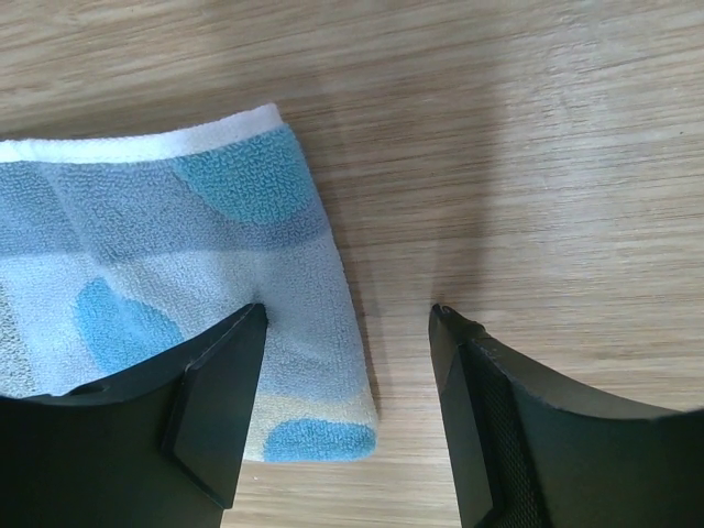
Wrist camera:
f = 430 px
- point [277, 123] depth (cm): 12
- nearer to lens (point [77, 306] / point [551, 73]): point [551, 73]
- point [292, 469] distance from viewpoint (cm): 21
- point [285, 249] depth estimate (cm): 13
- depth of point [606, 177] (cm): 12
